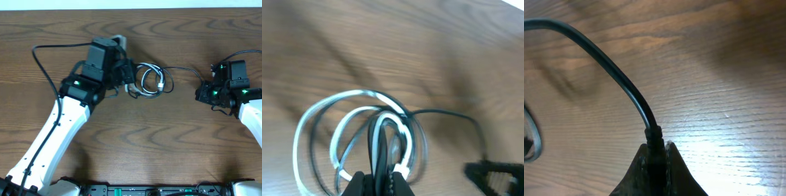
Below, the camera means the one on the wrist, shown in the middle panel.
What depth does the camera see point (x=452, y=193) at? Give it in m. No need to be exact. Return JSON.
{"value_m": 0.42}

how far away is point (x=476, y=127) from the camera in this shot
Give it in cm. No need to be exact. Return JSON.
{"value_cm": 50}

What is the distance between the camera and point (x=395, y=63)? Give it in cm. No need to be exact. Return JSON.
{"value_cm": 40}

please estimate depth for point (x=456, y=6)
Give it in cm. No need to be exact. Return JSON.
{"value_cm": 53}

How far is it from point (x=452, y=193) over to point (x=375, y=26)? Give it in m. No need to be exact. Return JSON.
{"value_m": 0.35}

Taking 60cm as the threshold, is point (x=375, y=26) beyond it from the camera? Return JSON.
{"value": false}

